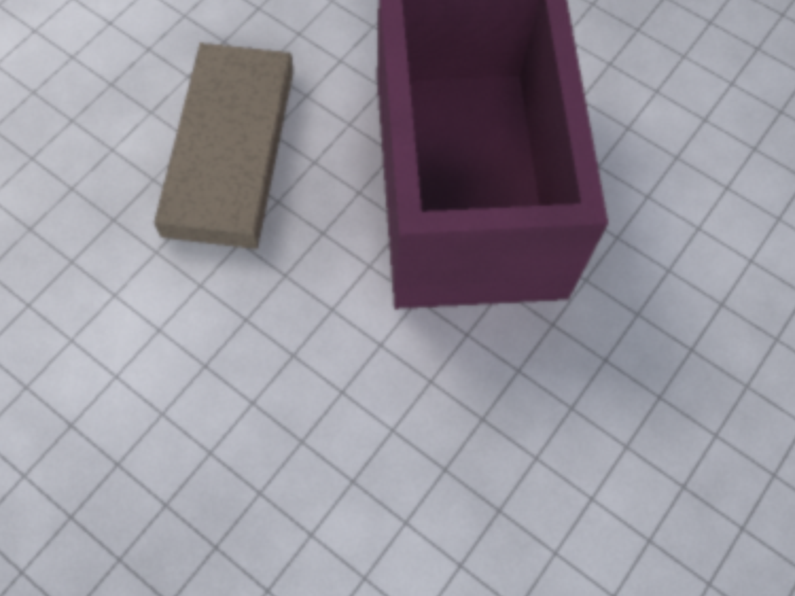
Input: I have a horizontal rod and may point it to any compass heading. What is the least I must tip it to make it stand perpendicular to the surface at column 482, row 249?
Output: 0 deg
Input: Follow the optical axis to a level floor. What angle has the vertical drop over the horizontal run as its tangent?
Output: 67 deg
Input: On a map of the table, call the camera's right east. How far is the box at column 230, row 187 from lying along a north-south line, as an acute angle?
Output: 3 deg
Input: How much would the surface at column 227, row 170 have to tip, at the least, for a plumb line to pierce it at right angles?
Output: 0 deg
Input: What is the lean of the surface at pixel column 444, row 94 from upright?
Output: 90 deg
